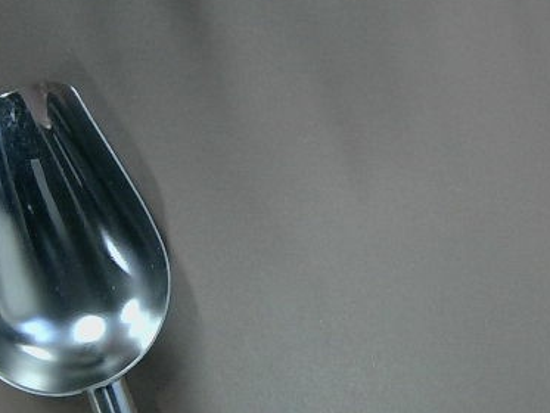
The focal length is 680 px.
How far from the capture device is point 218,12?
34.1 cm

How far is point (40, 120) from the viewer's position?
331 millimetres

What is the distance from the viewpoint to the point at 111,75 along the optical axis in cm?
34.3

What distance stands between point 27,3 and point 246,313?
0.187m

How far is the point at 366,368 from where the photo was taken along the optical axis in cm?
35.4

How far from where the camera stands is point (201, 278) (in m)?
0.350

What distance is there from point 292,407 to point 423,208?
0.125 m

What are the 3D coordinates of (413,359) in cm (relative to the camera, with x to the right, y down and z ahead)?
(7.3, 8.1, 35.4)

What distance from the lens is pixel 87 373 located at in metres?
0.311

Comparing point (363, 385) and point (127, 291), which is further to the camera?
point (363, 385)

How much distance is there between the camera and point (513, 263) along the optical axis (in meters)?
0.351

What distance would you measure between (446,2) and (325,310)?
0.547ft

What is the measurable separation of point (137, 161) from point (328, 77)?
10.4 centimetres

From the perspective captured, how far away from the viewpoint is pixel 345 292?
0.351 meters

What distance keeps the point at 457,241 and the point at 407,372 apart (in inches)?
2.92

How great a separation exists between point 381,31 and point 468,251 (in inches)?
4.74

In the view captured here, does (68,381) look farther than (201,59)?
No

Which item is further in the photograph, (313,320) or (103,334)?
(313,320)

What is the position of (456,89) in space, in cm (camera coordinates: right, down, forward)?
(9.2, -5.9, 34.4)

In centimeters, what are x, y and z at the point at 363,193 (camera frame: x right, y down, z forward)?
(4.5, -0.6, 34.8)

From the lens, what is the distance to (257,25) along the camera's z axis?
13.43 inches
